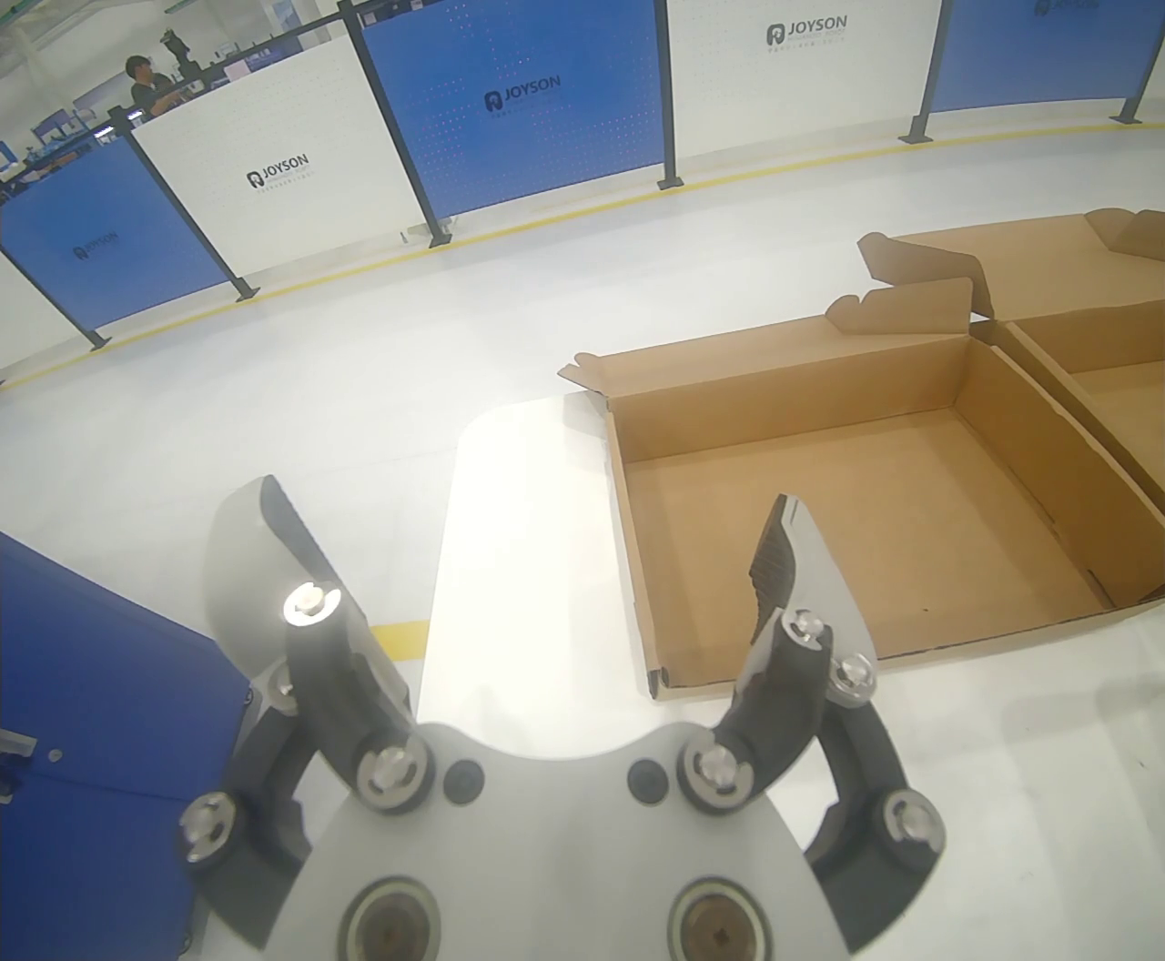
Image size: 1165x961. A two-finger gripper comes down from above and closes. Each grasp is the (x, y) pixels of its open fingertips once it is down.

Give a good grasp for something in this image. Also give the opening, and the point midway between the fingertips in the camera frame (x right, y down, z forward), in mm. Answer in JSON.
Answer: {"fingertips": [[611, 541], [649, 532]], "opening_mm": 28, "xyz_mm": [47, 42, 316]}

